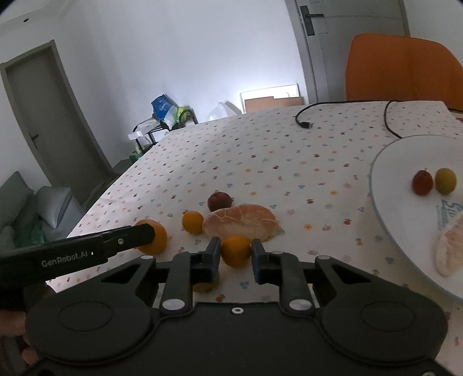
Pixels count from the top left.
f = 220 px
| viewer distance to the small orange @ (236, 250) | 13 centimeters |
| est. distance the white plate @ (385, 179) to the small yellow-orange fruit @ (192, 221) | 19 centimeters |
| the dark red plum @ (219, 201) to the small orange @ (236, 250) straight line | 10 centimeters |
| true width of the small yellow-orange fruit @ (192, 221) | 2 centimeters |
